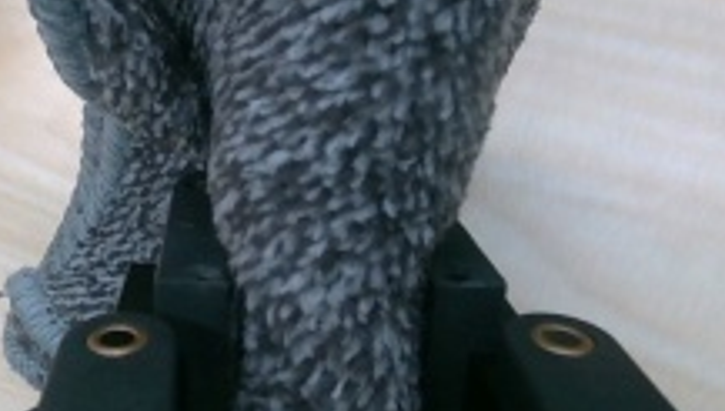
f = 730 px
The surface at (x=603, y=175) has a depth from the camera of 18.2 cm.
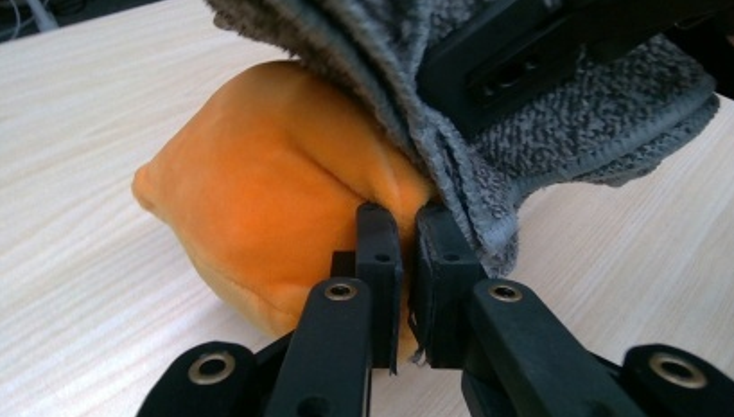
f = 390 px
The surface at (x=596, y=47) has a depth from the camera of 8.8 cm.
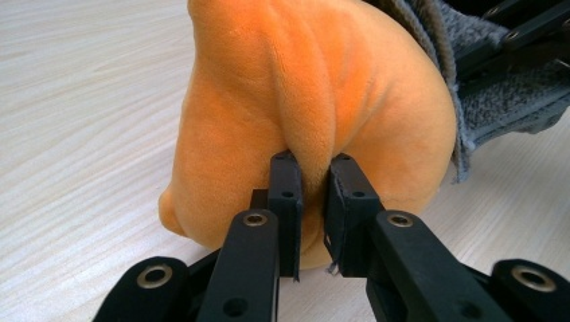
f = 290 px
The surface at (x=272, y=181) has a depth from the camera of 8.4 cm.
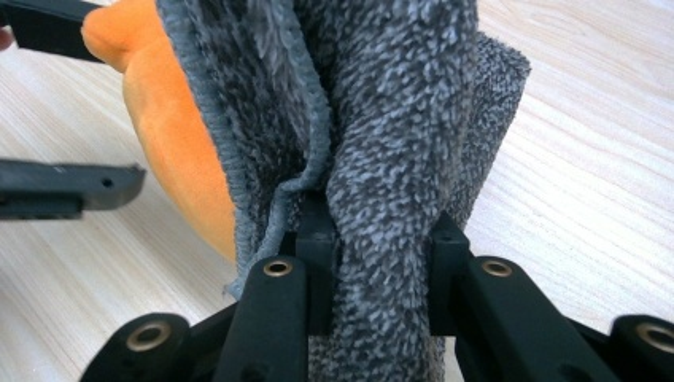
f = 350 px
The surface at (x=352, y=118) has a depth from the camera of 7.6 cm.
